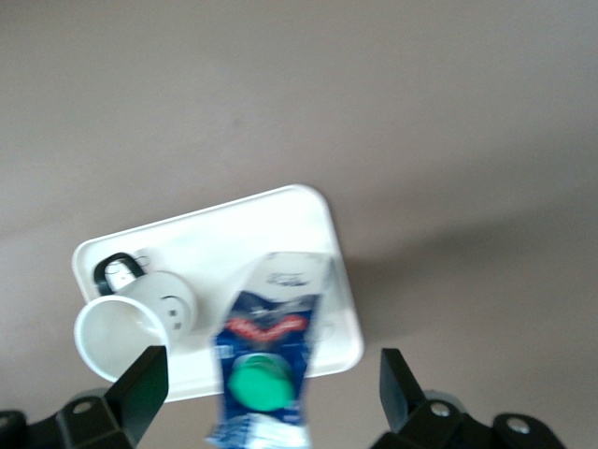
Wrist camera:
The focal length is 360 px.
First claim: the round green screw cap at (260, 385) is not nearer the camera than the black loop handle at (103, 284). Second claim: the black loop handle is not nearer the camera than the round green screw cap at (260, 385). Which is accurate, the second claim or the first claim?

The second claim

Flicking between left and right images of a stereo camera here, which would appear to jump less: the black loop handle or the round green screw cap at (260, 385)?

The black loop handle

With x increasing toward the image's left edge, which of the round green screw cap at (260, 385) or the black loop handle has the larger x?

The black loop handle

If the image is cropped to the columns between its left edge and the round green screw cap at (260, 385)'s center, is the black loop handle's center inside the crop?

Yes

